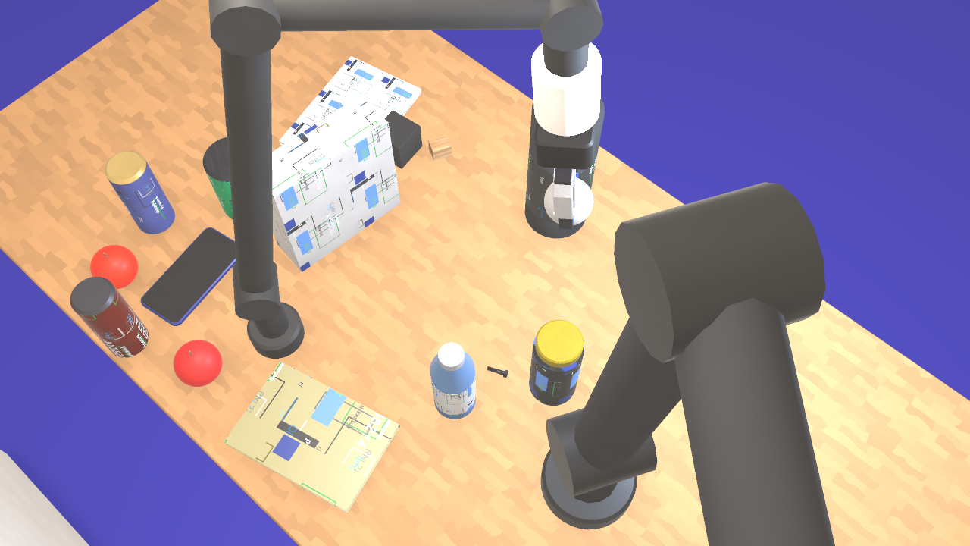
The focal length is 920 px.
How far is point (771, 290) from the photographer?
515 millimetres

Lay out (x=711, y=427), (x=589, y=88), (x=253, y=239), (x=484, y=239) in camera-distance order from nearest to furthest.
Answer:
(x=711, y=427) < (x=589, y=88) < (x=253, y=239) < (x=484, y=239)

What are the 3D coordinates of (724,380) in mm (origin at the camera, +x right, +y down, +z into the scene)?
(132, 59, 504)

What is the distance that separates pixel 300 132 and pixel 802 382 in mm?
791

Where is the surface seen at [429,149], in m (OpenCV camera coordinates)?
(-0.083, -0.183, 1.360)

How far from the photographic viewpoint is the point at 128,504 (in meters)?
1.895

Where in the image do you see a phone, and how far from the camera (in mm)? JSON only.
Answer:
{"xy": [191, 277], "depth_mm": 1250}

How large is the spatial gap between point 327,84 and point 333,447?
576 mm

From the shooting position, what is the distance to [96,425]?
6.486 feet

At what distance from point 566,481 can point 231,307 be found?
20.89 inches

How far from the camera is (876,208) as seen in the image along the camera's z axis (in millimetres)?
2236

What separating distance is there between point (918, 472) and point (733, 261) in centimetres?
77.8

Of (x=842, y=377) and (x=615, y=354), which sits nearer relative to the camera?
(x=615, y=354)

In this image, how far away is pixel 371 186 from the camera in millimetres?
1230

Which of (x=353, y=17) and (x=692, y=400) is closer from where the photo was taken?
(x=692, y=400)

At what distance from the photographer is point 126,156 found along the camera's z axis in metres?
1.192

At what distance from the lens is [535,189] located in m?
1.208

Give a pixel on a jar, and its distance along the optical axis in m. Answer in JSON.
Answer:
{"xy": [555, 362], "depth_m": 1.050}

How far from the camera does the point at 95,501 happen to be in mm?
1898
